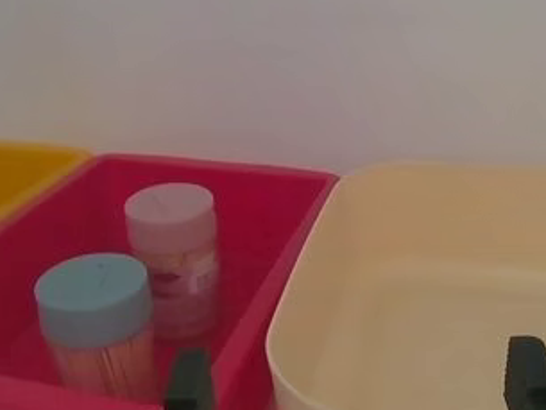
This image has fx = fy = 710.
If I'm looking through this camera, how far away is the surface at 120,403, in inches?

10.5

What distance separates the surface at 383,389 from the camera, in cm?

37.3

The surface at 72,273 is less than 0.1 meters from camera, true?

no

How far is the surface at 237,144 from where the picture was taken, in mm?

548

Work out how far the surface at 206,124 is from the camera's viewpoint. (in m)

0.548

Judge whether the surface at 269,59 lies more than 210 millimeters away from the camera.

yes

